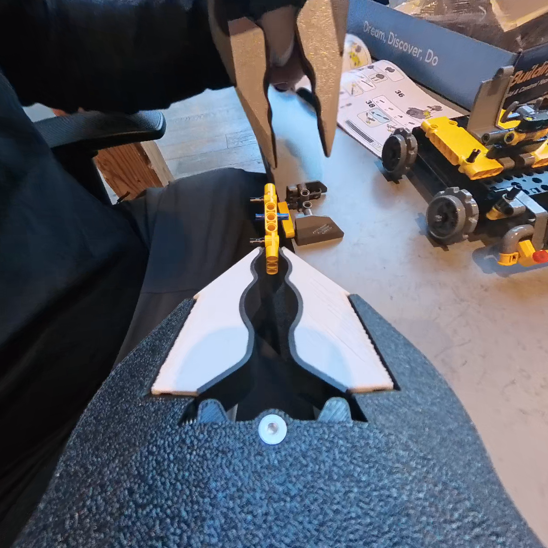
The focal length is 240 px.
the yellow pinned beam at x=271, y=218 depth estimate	15.4 centimetres
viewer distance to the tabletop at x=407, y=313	16.2 centimetres
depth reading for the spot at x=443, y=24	26.9 centimetres
